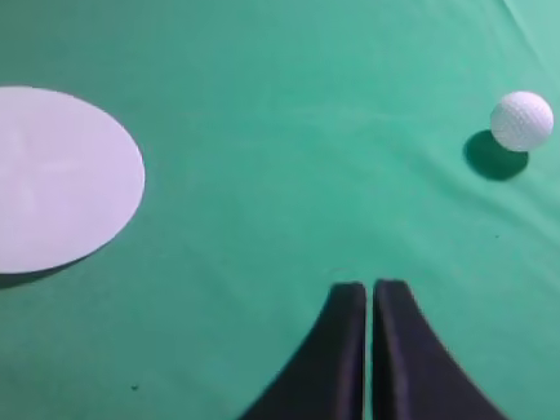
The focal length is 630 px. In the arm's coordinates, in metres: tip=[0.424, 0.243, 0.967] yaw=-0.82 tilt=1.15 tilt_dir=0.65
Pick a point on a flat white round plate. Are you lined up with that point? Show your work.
Flat white round plate: at (34, 178)
Spot straight below the gripper: below the image
Gap right in the image ~ -0.138 m
Gap up in the image ~ 0.157 m
Image right, in the arm's axes = (cos(yaw), sin(yaw)) = (cos(-0.82), sin(-0.82)) = (0.682, -0.731)
Image up, in the arm's axes = (-sin(yaw), cos(yaw)) = (0.731, 0.682)
Move = gap right * image right + gap up * image up = -0.138 * (0.682, -0.731) + 0.157 * (0.731, 0.682) = (0.021, 0.208) m
Goal = tip + move = (0.424, 0.243) + (0.021, 0.208) = (0.445, 0.451) m
Length of the move = sqrt(0.021**2 + 0.208**2) = 0.209 m
Lined up (within 0.02 m)? 0.209 >= 0.02, so no
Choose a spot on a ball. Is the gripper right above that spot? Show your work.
Ball: at (521, 119)
Spot straight below the gripper: below the image
Gap right in the image ~ 0.128 m
Gap up in the image ~ 0.236 m
Image right, in the arm's axes = (cos(yaw), sin(yaw)) = (cos(-0.82), sin(-0.82)) = (0.682, -0.731)
Image up, in the arm's axes = (-sin(yaw), cos(yaw)) = (0.731, 0.682)
Move = gap right * image right + gap up * image up = 0.128 * (0.682, -0.731) + 0.236 * (0.731, 0.682) = (0.260, 0.067) m
Goal = tip + move = (0.424, 0.243) + (0.260, 0.067) = (0.684, 0.310) m
Length of the move = sqrt(0.260**2 + 0.067**2) = 0.268 m
Lined up (within 0.02 m)? 0.268 >= 0.02, so no
